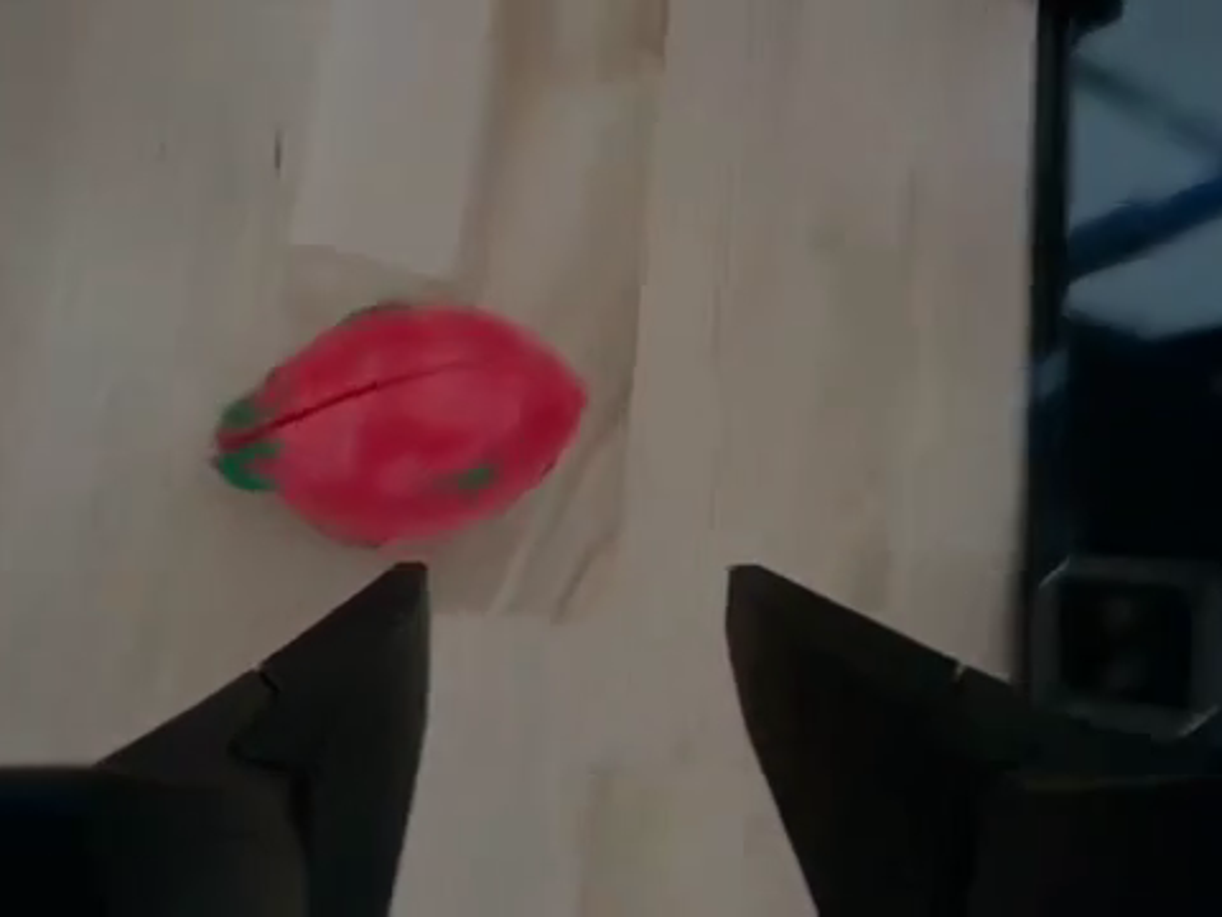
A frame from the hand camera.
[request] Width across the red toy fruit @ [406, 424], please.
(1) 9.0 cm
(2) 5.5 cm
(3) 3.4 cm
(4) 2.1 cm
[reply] 2
